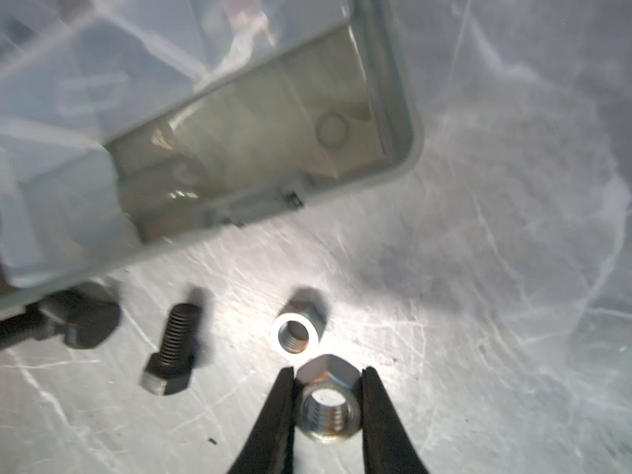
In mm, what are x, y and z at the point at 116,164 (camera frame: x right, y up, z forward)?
(-109, 37, 151)

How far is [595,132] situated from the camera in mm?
97

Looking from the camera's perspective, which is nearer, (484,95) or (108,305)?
(484,95)

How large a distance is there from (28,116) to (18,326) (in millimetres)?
121

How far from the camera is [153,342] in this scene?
16.8 centimetres

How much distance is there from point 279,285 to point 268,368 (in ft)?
0.152

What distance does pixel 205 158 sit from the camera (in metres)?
0.139

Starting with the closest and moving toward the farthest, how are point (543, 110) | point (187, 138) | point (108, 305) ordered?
point (543, 110), point (187, 138), point (108, 305)

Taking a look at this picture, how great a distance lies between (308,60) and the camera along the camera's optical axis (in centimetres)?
11.8

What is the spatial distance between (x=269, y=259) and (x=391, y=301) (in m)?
0.065

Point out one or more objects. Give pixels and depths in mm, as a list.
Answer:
- shiny silver nut (329, 410): 97 mm

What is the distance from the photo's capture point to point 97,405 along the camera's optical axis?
189mm

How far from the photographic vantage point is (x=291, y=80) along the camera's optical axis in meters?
0.122

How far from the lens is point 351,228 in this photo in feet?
0.417

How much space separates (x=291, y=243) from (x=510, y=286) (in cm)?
10.2

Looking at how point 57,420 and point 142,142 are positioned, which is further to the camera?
point 57,420

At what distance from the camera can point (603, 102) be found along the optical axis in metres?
0.095

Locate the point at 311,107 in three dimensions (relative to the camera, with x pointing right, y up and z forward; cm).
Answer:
(-0.2, 5.6, 12.1)
